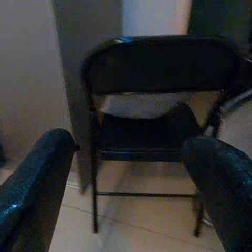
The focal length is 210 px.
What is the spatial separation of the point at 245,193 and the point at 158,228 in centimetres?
89.8

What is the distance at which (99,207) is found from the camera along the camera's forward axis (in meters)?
0.933

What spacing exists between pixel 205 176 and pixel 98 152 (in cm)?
63.8

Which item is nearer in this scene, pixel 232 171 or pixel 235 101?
pixel 232 171

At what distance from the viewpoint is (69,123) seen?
2.642ft

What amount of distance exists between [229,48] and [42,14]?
522 mm

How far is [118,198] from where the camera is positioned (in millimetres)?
979

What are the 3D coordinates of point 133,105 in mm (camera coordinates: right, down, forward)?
(27, -75, 775)

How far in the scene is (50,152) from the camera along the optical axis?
0.075m

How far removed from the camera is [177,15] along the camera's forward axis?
1.019 metres

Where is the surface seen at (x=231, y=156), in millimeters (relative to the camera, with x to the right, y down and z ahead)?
(36, 10, 75)

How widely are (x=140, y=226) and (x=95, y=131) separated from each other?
44.3 cm

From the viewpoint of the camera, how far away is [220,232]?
7.8 cm

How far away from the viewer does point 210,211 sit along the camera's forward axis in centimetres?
8.3

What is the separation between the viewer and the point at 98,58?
0.531 meters

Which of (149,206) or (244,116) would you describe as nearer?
(244,116)

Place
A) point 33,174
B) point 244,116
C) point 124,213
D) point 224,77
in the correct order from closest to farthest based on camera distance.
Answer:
point 33,174 < point 224,77 < point 244,116 < point 124,213
